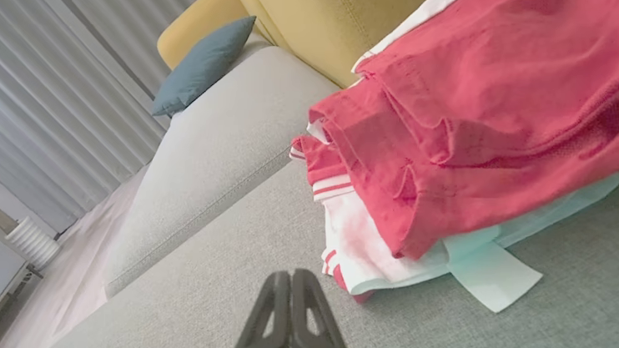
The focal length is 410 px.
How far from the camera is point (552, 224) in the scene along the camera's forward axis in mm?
185

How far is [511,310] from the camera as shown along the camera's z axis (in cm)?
16.3

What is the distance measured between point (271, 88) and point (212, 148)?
20.0cm

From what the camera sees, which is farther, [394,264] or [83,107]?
[83,107]

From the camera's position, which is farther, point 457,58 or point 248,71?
point 248,71

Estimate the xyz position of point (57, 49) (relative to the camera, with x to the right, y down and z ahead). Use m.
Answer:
(-2.055, -1.012, 3.456)

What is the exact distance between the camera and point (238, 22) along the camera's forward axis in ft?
5.89

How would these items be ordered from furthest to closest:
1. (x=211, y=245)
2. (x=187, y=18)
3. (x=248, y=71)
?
(x=187, y=18) → (x=248, y=71) → (x=211, y=245)

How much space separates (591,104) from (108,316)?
44.3 centimetres

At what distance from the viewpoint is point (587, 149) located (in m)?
0.17

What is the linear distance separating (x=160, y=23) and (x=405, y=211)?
3.80 meters

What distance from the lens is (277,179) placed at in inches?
16.86

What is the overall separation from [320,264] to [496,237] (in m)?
0.10

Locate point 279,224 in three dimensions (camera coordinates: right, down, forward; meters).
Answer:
(-0.024, 0.041, 0.327)

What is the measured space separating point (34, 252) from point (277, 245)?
11.801 feet

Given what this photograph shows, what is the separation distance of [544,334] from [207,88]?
5.487 feet

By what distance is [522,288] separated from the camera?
0.17 meters

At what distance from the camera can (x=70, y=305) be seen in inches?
75.20

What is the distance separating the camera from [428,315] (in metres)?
0.18

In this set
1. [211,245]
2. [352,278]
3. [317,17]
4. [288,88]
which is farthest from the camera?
[288,88]

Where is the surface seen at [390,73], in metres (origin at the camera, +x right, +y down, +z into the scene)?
(0.040, -0.048, 0.218)

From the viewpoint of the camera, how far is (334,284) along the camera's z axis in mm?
228
